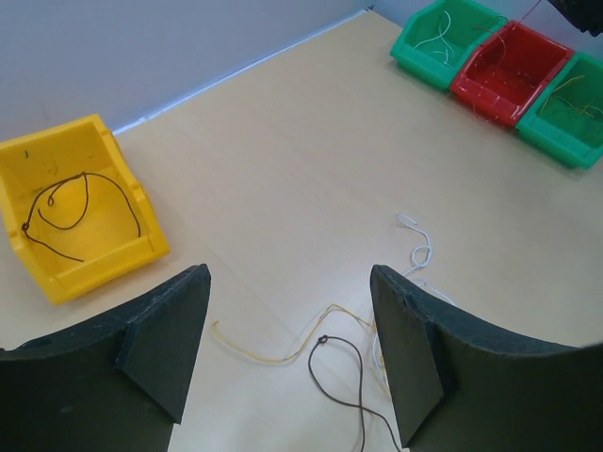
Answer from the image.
camera to the point at (x=427, y=88) distance pls
about 24.9 inches

How far away does the point at (x=446, y=321) sit from the point where this was shot?
about 3.4 inches

distance camera the point at (x=494, y=180)
about 21.0 inches

Looking at this photo, what's the depth of the point at (x=493, y=159)?
about 21.9 inches

From this vantage point, how far off is the point at (x=394, y=89)?
about 24.5 inches

Say the depth of the point at (x=151, y=212).
about 14.5 inches

How far is the point at (x=456, y=88) from me, looking through this camera?
about 23.4 inches

Q: distance between the point at (x=493, y=159) and the point at (x=494, y=180)?
about 1.7 inches

